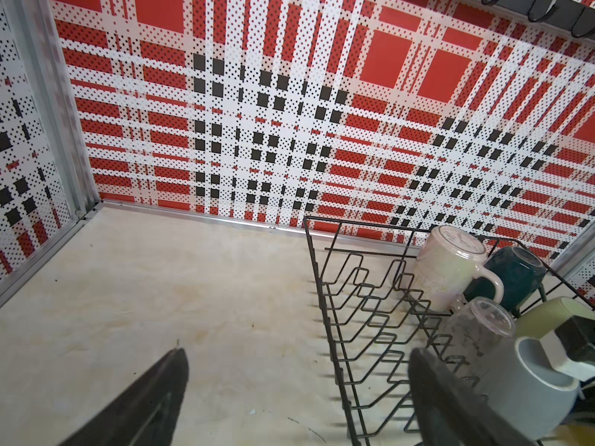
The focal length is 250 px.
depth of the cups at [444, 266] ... 16 in
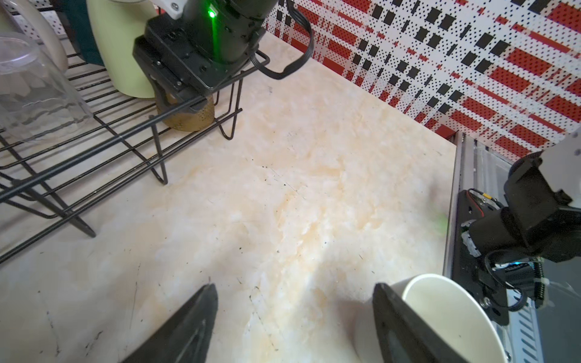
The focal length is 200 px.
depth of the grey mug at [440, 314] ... 7 in
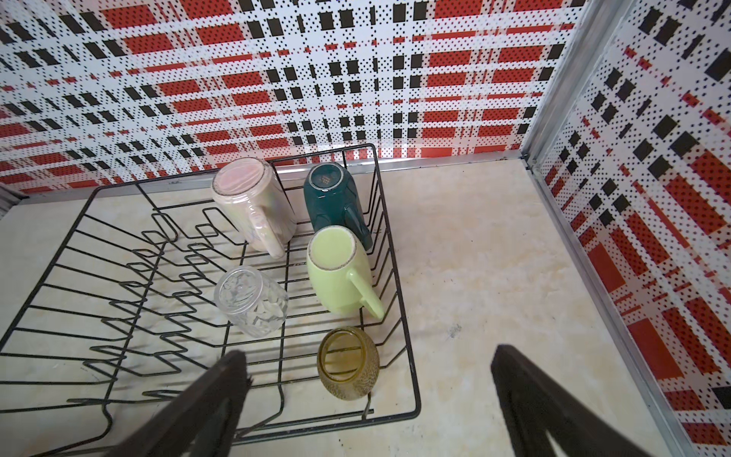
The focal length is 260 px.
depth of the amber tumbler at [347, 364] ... 11 in
